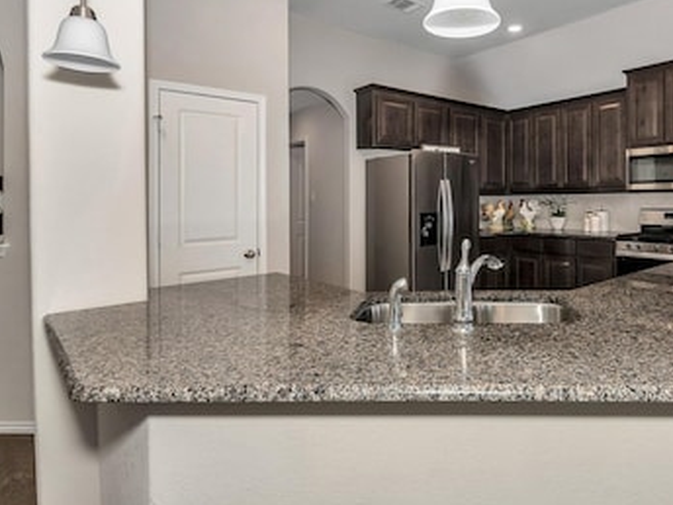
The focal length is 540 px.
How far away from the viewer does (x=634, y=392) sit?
93 centimetres

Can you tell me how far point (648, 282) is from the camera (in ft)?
6.70

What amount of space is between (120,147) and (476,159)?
12.7 ft

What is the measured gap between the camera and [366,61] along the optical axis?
533cm

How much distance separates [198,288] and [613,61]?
4.26 metres

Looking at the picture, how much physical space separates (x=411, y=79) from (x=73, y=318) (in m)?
4.60

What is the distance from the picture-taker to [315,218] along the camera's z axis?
610 centimetres

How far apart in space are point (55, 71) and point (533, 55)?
15.5 ft

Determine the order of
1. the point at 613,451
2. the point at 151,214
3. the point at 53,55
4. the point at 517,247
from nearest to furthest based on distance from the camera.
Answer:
the point at 613,451 < the point at 53,55 < the point at 151,214 < the point at 517,247

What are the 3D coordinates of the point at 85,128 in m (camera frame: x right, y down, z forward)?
(-0.84, -0.44, 2.08)

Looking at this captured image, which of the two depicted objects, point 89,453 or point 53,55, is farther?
point 89,453

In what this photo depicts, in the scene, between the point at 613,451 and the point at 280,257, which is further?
the point at 280,257

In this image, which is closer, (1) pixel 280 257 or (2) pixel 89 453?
(2) pixel 89 453

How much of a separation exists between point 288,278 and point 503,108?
4.22m

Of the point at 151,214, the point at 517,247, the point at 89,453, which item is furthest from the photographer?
the point at 517,247

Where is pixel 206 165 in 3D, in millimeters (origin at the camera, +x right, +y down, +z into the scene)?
(-822, -595, 3840)

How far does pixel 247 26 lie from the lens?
3938mm

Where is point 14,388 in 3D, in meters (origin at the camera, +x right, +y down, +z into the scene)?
(-1.78, 0.76, 3.61)

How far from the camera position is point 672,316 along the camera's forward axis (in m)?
1.46

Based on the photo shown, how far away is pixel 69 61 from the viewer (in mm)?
1904

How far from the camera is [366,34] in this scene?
17.3ft

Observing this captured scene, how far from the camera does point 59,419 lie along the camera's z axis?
6.96ft

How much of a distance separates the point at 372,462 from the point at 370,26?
4.63 metres
